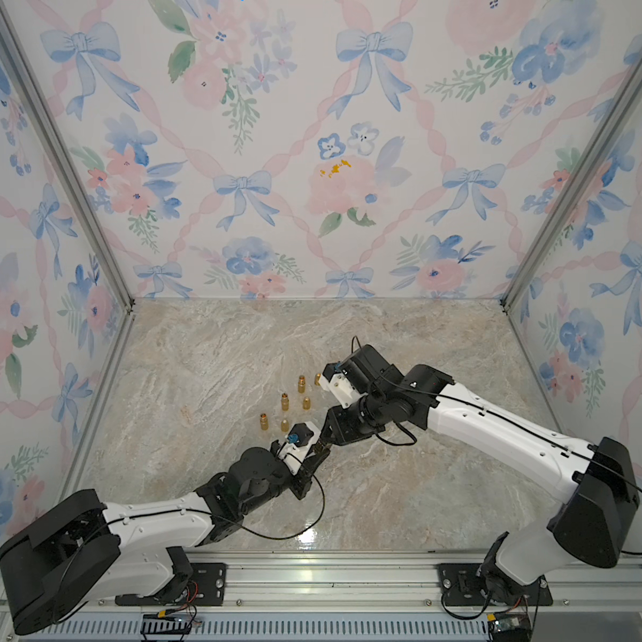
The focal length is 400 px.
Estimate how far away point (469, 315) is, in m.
1.203
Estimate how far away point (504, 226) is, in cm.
106.6
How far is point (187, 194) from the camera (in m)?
1.000
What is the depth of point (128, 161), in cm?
93.0
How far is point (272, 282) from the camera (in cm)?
122.2
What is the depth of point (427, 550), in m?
0.821
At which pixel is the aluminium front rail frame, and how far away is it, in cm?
(427, 598), 74.3 cm
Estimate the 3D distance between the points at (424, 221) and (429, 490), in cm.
67.5
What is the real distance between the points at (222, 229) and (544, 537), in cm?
94.4
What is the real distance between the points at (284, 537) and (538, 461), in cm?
35.7
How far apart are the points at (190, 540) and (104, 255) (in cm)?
83.1
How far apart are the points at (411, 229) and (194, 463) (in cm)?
81.1
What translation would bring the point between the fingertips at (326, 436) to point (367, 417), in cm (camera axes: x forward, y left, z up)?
-12.1, -5.7, 6.1
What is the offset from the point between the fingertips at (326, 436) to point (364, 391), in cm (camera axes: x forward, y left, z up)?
-14.2, -4.8, 10.6
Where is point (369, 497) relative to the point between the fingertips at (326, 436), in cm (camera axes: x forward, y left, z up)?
8.7, -10.0, -15.3
